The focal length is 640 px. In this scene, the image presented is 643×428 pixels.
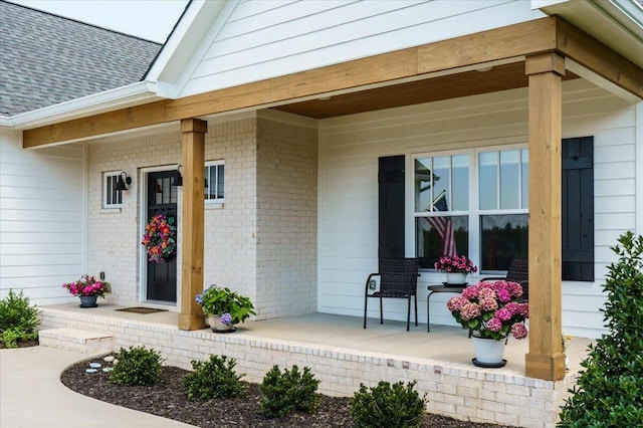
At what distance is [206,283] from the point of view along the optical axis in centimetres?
820

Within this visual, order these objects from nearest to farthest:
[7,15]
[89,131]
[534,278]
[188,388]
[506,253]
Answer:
[534,278] < [188,388] < [506,253] < [89,131] < [7,15]

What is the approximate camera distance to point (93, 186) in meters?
9.98

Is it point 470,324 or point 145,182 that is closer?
point 470,324

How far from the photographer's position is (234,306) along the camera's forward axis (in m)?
6.57

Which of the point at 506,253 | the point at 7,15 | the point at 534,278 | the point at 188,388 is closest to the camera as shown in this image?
the point at 534,278

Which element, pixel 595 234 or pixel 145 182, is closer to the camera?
pixel 595 234

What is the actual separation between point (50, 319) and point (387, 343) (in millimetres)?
5126

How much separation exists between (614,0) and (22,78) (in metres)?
8.71

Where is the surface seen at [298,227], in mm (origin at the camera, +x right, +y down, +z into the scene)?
(-286, 171, 8094)

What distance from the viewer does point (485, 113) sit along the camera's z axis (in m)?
6.85

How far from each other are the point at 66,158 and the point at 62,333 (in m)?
3.20

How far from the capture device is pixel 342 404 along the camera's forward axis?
5.29m

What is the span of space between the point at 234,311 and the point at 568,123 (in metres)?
3.82

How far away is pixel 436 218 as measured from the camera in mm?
7246

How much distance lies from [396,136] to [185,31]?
2.67 m

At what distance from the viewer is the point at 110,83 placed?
11.0 m

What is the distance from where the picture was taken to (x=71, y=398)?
18.0 feet

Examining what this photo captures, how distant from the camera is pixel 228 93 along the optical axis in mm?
6500

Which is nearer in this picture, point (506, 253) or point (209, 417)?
point (209, 417)

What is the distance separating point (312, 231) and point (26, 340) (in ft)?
12.9

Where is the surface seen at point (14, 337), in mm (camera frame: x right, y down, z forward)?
(-3818, 1531, 7965)

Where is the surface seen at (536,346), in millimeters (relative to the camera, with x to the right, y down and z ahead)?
(1458, 898, 4352)
